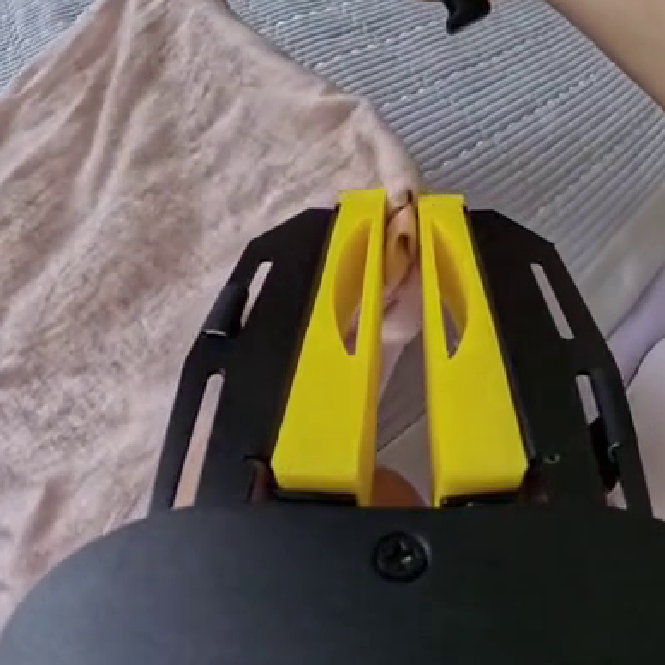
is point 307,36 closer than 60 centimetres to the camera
yep
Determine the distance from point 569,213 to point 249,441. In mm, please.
~344 millimetres
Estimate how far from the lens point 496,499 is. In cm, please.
Looks like 6.9 centimetres.
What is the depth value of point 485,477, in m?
Approximately 0.069 metres.
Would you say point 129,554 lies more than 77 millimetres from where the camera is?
nope
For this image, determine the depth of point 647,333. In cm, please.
Looks like 34.8 centimetres.
